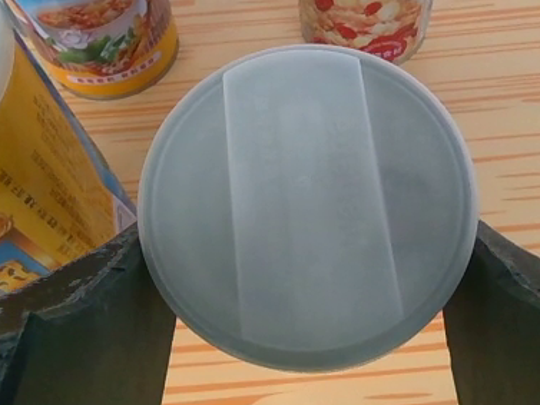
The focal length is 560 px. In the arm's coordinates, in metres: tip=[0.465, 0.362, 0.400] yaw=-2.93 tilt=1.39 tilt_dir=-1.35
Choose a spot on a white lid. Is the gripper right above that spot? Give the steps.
White lid: pixel (308, 212)
Where the gripper would land: (311, 214)
Offset right in the picture ≈ 0.003 m
Offset up in the picture ≈ -0.016 m
Picture right, in the arm's axes = (cos(yaw), sin(yaw)) = (cos(-2.93), sin(-2.93)) = (-0.978, -0.210)
Picture up, in the arm's axes = (-sin(yaw), cos(yaw)) = (0.210, -0.978)
Move = offset right * picture right + offset up * picture up = 0.003 * (-0.978, -0.210) + (-0.016) * (0.210, -0.978) = (-0.006, 0.015) m
New position = tip + move = (0.465, 0.362) + (-0.006, 0.015) = (0.459, 0.377) m
Length of the move = sqrt((-0.006)^2 + 0.015^2) = 0.016 m
Lined up (within 0.02 m)? 0.016 < 0.02, so yes
